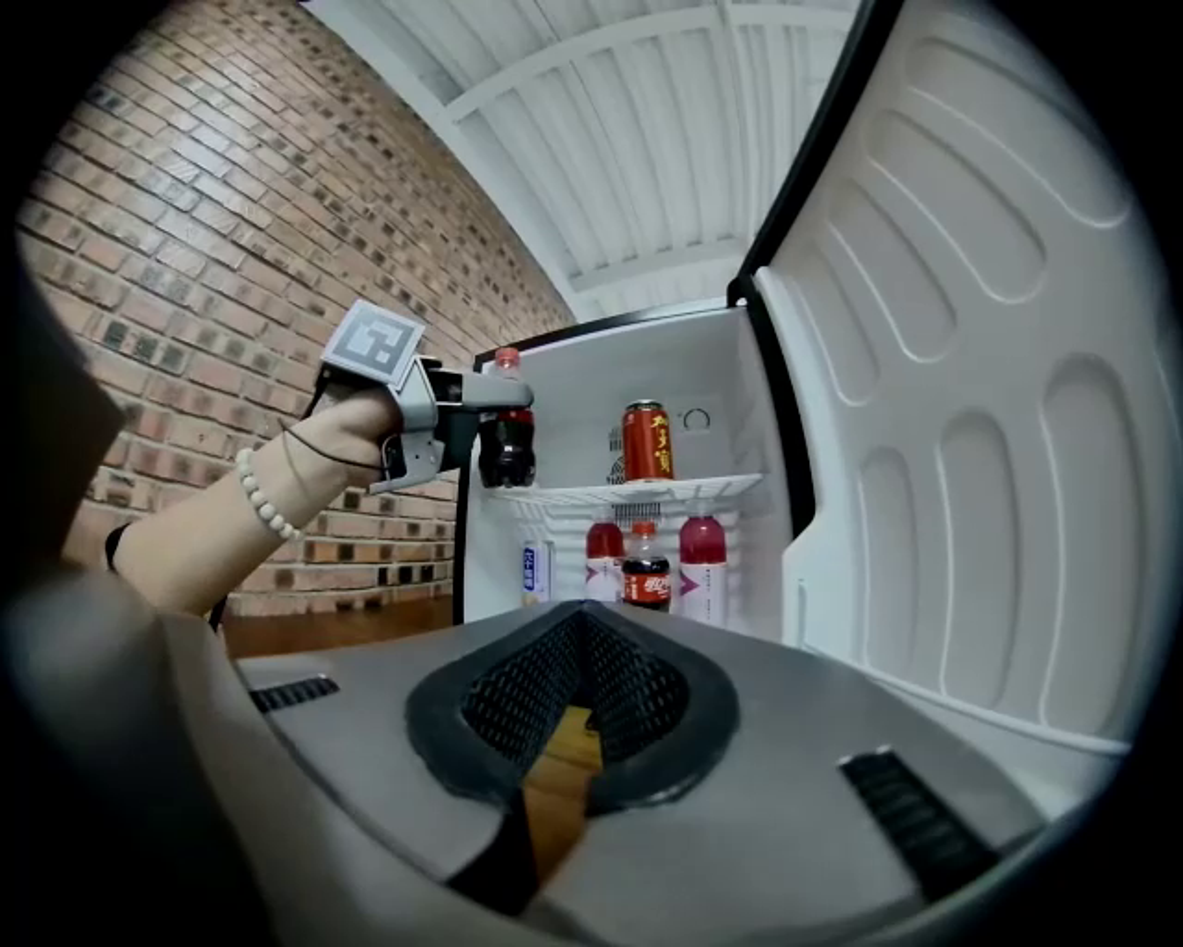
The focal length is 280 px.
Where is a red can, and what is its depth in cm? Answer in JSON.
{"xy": [647, 422], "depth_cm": 35.9}
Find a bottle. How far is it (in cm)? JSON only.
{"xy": [699, 541], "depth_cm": 35.0}
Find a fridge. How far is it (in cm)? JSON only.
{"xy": [853, 459], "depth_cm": 15.1}
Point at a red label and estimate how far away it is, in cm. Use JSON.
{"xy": [647, 590], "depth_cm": 30.6}
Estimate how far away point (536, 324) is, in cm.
133.5
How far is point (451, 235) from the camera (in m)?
0.784
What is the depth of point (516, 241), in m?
1.153
